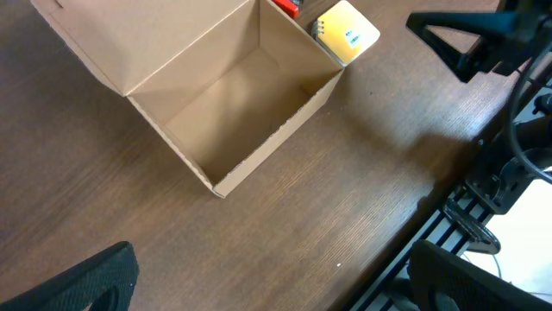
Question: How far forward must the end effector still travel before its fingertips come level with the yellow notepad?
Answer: 38.0 cm.

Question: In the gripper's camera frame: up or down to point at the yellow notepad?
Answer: Up.

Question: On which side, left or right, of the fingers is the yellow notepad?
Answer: Right.

